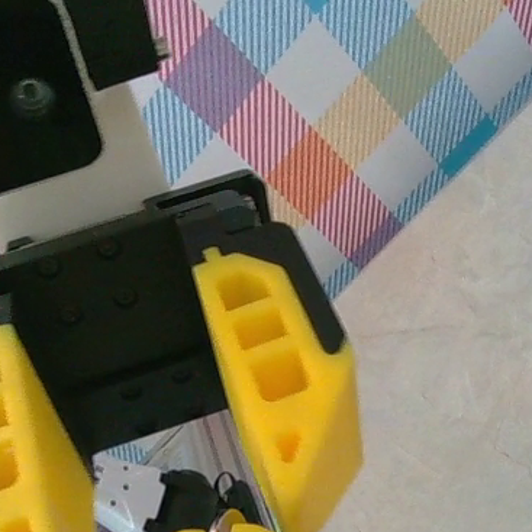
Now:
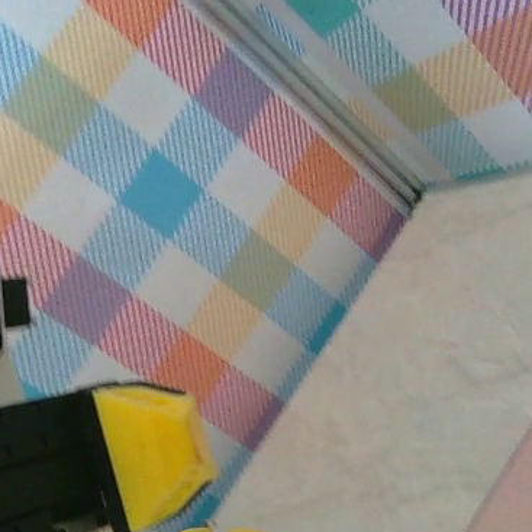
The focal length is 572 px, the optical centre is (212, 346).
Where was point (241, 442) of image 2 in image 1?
[348, 257]
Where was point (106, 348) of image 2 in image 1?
[228, 136]
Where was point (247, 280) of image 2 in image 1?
[392, 76]
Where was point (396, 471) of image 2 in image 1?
[529, 315]
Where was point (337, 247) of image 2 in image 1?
[505, 47]
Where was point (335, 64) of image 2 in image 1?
out of view
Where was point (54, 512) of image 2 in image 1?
moved
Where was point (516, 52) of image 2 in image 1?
out of view
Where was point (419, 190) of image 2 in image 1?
out of view
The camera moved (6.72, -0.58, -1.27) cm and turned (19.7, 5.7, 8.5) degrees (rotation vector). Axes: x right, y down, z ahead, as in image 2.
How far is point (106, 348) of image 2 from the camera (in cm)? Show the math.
Same point in image 1: (228, 136)
Lens distortion: small
Without the rotation = (228, 136) rotated by (-19.7, -5.7, -8.5) degrees = (156, 345)
Shift in x = 156 - 106 = 50 px
Pixels from centre = 156 - 212 = -56 px
Depth = (focal length * move right - pixels from centre * move ahead) / shift = (572 * 6.72 - (-56) * (-1.27)) / 50 = (3843.84 - 71.12) / 50 = 3772.72 / 50 = 75.5 cm
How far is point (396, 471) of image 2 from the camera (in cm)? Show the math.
Same point in image 1: (529, 315)
Lens distortion: small
Without the rotation = (529, 315) rotated by (-19.7, -5.7, -8.5) degrees = (472, 470)
Shift in x = 472 - 396 = 76 px
Pixels from centre = 472 - 212 = 260 px
Depth = (focal length * move right - pixels from centre * move ahead) / shift = (572 * 6.72 - 260 * (-1.27)) / 76 = (3843.84 - (-330.2)) / 76 = 4174.04 / 76 = 54.9 cm
